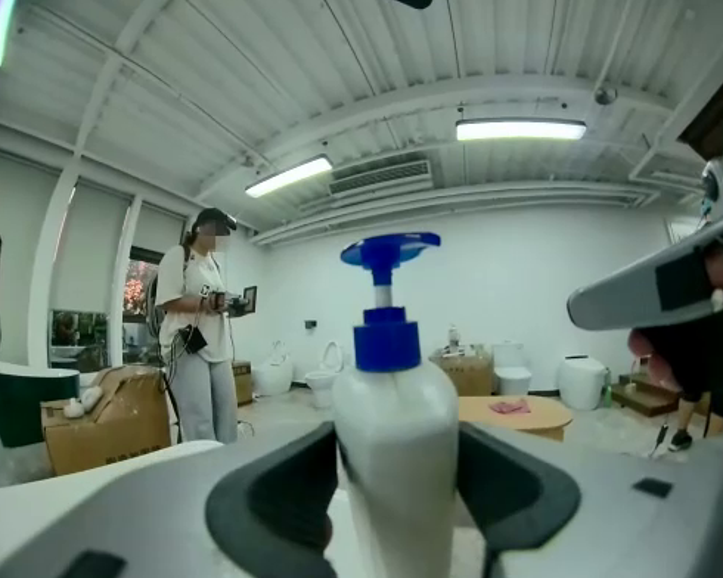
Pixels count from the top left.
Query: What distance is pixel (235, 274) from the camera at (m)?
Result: Approximately 3.42 m
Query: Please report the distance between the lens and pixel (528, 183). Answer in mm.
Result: Approximately 2026 mm
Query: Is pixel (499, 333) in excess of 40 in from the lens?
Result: Yes
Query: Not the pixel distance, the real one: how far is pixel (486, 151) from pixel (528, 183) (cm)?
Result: Approximately 62 cm
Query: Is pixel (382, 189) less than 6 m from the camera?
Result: Yes
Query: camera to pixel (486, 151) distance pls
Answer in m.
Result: Approximately 2.09 m
